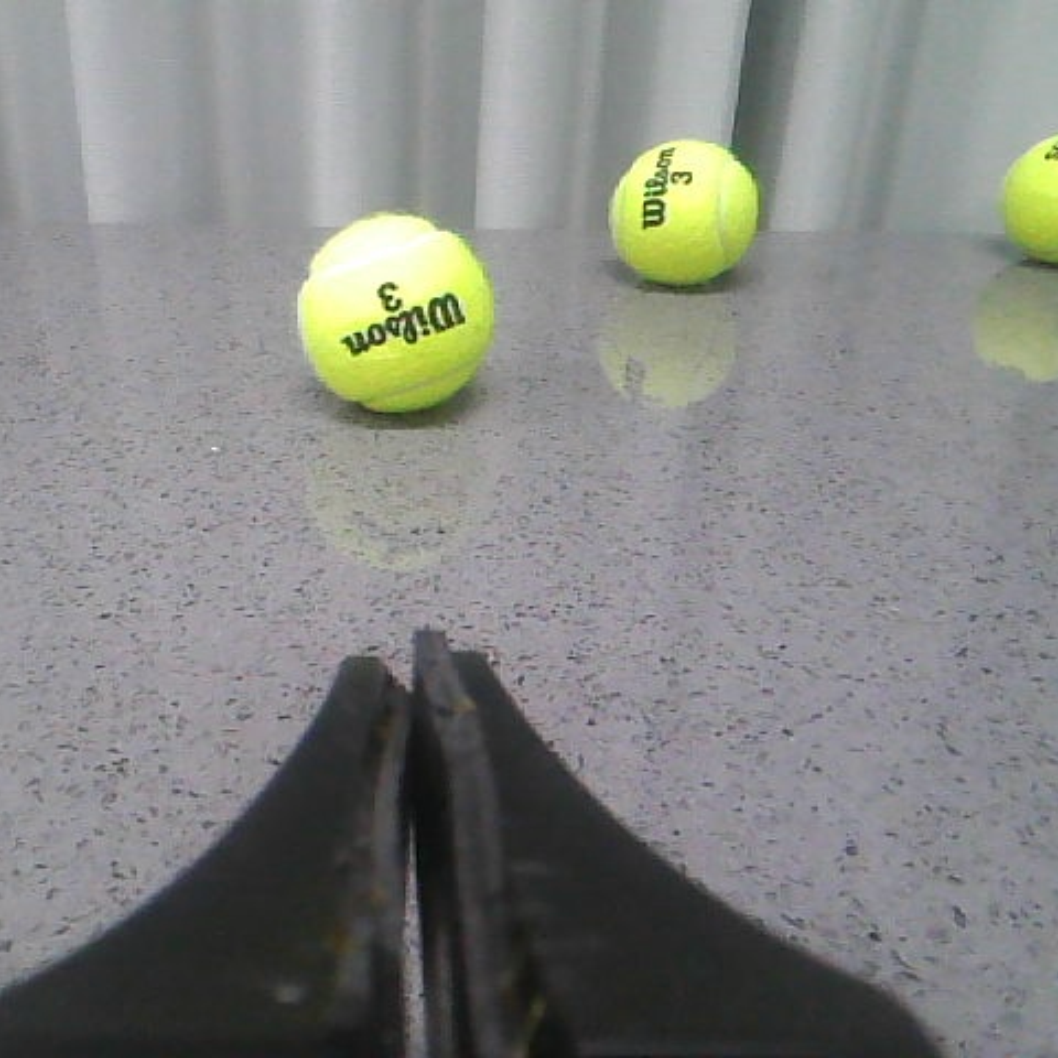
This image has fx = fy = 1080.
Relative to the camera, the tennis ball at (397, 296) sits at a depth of 0.351 m.
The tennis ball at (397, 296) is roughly 0.066 m across.
